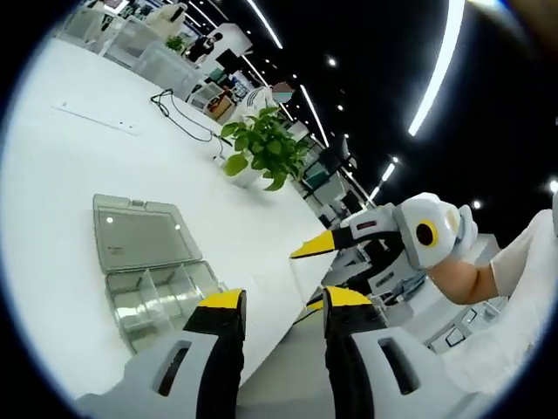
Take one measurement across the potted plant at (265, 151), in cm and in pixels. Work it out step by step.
Physical size: about 27.3 cm
Endpoints: (224, 169), (293, 139)
Apparent size = sqrt((293 - 224)^2 + (169 - 139)^2) = 75 px
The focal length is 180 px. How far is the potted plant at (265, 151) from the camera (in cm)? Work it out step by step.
Distance from the camera = focal length * physical size / apparent size = 180 * 27.3 / 75 = 65.5 cm
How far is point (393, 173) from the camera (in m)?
4.08
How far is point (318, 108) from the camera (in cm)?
478.2
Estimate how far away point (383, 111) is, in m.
2.90
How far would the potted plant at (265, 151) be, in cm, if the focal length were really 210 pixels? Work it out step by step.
Distance from the camera = focal length * physical size / apparent size = 210 * 27.3 / 75 = 76.4 cm
